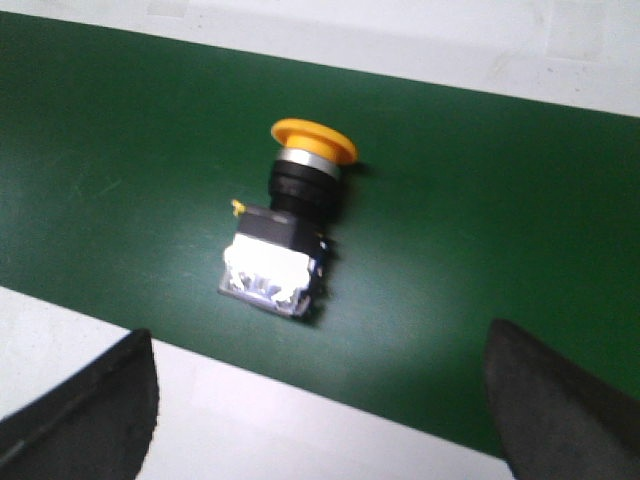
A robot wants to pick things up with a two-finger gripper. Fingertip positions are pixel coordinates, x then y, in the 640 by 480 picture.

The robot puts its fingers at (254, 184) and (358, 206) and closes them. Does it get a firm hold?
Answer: Yes

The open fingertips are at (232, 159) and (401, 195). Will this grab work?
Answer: Yes

